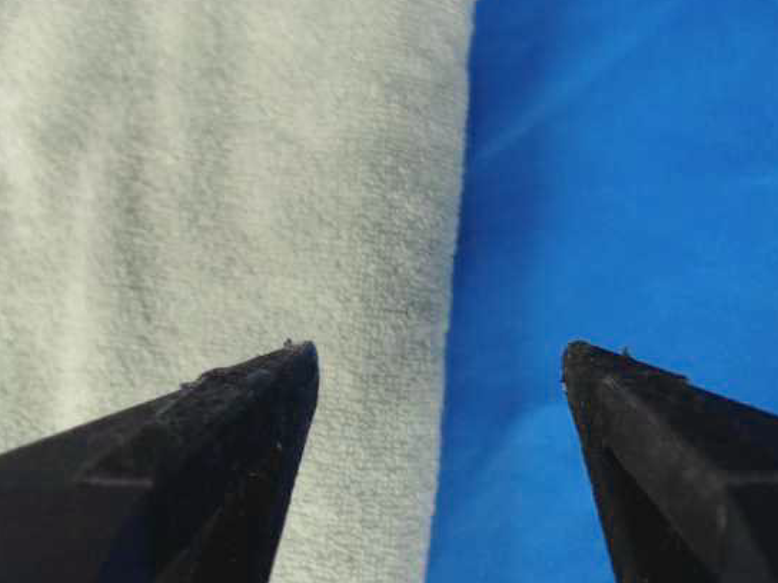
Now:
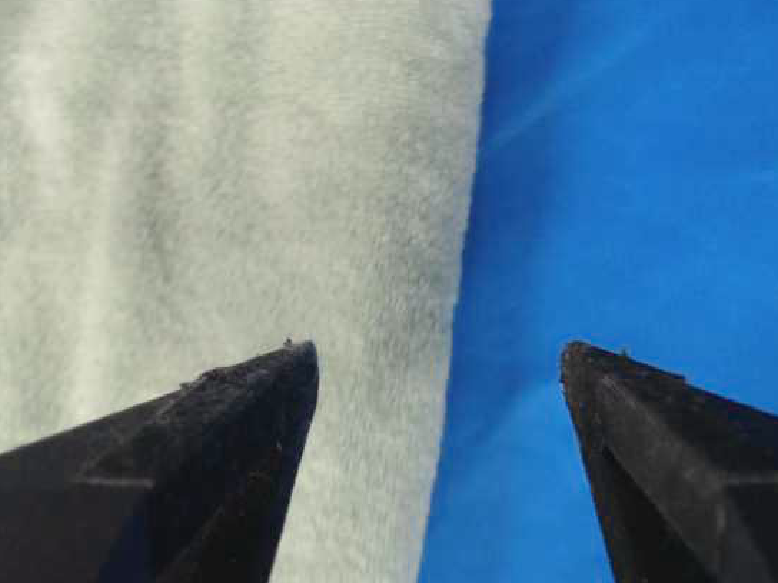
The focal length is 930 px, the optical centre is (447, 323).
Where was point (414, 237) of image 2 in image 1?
[400, 265]
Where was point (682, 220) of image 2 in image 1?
[679, 232]
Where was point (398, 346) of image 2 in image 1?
[388, 380]
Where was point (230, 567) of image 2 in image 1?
on the gripper
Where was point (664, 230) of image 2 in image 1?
[660, 243]
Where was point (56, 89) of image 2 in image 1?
[27, 124]
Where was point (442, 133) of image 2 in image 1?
[426, 155]
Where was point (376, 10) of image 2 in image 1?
[352, 30]
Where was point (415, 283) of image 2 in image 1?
[404, 313]
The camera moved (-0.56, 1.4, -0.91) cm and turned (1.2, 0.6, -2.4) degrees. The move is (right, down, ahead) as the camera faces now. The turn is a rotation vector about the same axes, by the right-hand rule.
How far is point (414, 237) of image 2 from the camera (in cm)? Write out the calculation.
Match in image 1: (400, 265)
Lens distortion: small
Without the rotation = (400, 265) rotated by (-1.2, -0.6, 2.4) degrees = (392, 282)
Disparity in y = 282 − 237 = 45 px
Pixels from centre = 282 − 323 = -41 px
Depth = (focal length × move down − pixels from centre × move ahead) ÷ disparity = (930 × 1.4 − (-41) × (-0.91)) ÷ 45 = (1302 − 37.31) ÷ 45 = 1264.69 ÷ 45 = 28.1 cm
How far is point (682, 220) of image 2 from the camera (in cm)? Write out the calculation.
Match in image 1: (679, 232)
Lens distortion: small
Without the rotation = (679, 232) rotated by (-1.2, -0.6, 2.4) degrees = (671, 261)
Disparity in y = 261 − 220 = 41 px
Pixels from centre = 261 − 323 = -62 px
Depth = (focal length × move down − pixels from centre × move ahead) ÷ disparity = (930 × 1.4 − (-62) × (-0.91)) ÷ 41 = (1302 − 56.42) ÷ 41 = 1245.58 ÷ 41 = 30.4 cm
